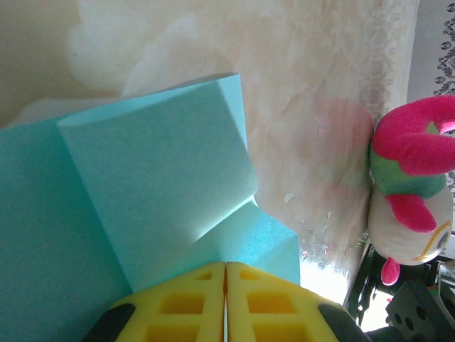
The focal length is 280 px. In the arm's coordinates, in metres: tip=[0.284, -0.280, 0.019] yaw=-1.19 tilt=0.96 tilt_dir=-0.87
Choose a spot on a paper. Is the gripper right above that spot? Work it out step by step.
Paper: pixel (125, 195)
Where the gripper would land: (207, 268)
Error right in the image ~ -0.033 m
Error up in the image ~ 0.034 m
Image right, in the arm's axes = (cos(yaw), sin(yaw)) = (cos(-1.19), sin(-1.19)) = (0.372, -0.928)
Image up, in the arm's axes = (-sin(yaw), cos(yaw)) = (0.928, 0.372)
Move = error right * image right + error up * image up = -0.033 * (0.372, -0.928) + 0.034 * (0.928, 0.372) = (0.019, 0.043) m
Goal = tip + move = (0.284, -0.280) + (0.019, 0.043) = (0.303, -0.237) m
Distance to move = sqrt(0.019**2 + 0.043**2) = 0.047 m
Lined up (within 0.02 m)? 0.047 >= 0.02, so no
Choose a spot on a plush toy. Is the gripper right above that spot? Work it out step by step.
Plush toy: pixel (411, 157)
Where the gripper would land: (207, 268)
Error right in the image ~ 0.223 m
Error up in the image ~ 0.019 m
Image right, in the arm's axes = (cos(yaw), sin(yaw)) = (cos(-1.19), sin(-1.19)) = (0.372, -0.928)
Image up, in the arm's axes = (-sin(yaw), cos(yaw)) = (0.928, 0.372)
Move = error right * image right + error up * image up = 0.223 * (0.372, -0.928) + 0.019 * (0.928, 0.372) = (0.101, -0.200) m
Goal = tip + move = (0.284, -0.280) + (0.101, -0.200) = (0.385, -0.480) m
Distance to move = sqrt(0.101**2 + (-0.200)**2) = 0.224 m
Lined up (within 0.02 m)? 0.224 >= 0.02, so no
